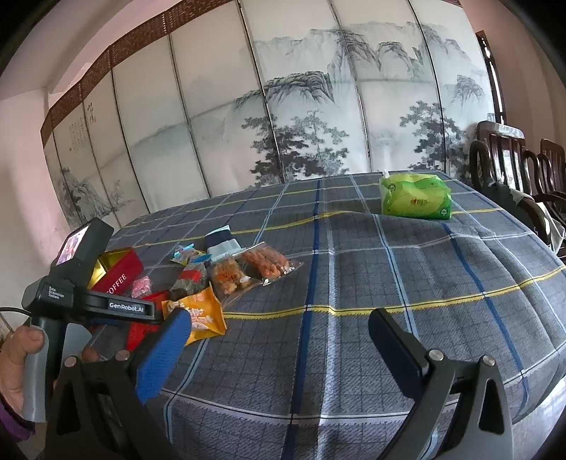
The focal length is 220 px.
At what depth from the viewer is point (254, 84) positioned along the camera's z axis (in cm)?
89.6

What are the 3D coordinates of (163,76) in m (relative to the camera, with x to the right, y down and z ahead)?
(-0.712, -1.036, 0.893)

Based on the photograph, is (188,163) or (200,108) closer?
(200,108)

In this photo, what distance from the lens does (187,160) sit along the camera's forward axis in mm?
1189

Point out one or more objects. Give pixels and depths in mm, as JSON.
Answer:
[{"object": "green tissue pack", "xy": [414, 195], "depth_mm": 309}]

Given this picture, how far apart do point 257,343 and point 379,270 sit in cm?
16.1

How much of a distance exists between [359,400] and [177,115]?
144.3cm

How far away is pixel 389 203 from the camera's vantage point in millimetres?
333

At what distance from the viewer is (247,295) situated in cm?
25.7

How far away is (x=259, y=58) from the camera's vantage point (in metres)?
0.81

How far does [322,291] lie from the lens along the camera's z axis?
23.1cm

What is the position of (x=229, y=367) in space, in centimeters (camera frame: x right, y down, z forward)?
(-4.5, 11.1, 17.2)

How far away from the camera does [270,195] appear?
0.61 metres

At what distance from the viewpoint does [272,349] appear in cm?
18.0

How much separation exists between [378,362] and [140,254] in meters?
0.54

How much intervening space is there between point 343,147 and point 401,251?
0.97 metres

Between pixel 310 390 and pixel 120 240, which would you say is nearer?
pixel 310 390

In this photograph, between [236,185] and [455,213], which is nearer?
[455,213]
